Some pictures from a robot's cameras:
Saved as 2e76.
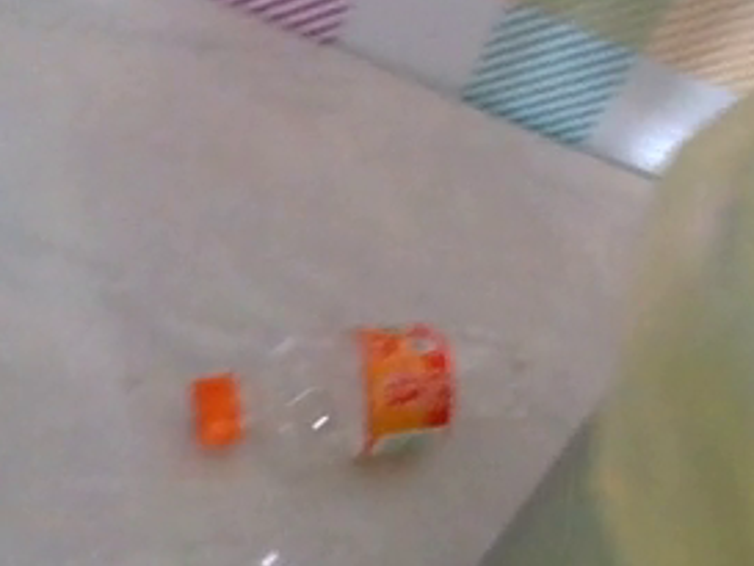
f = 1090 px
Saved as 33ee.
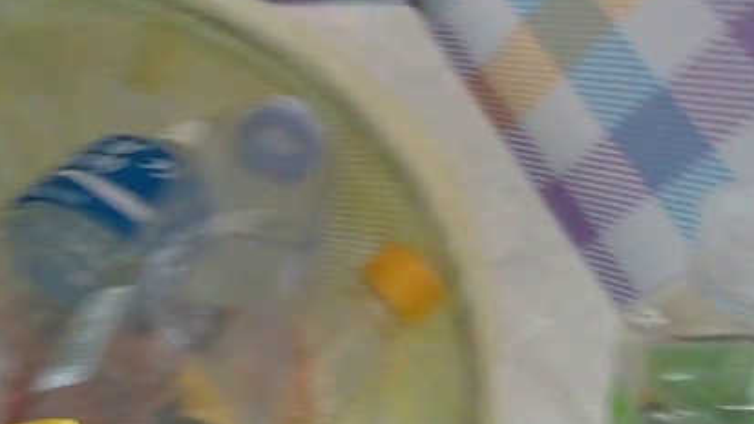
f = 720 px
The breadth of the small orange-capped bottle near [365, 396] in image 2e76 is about 55 millimeters.
